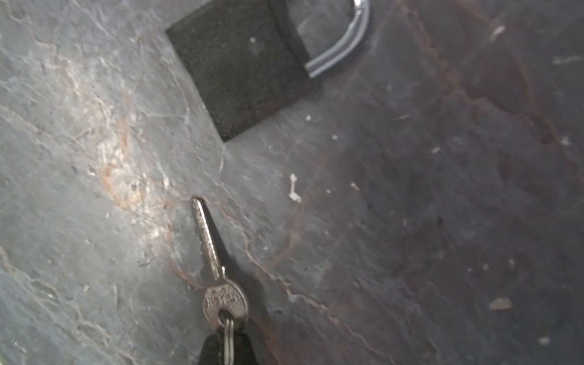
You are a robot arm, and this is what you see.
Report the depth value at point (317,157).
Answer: 0.098 meters
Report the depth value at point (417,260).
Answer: 0.108 meters
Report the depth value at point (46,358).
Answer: 0.091 meters
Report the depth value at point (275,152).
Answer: 0.095 meters
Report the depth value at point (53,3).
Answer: 0.078 meters
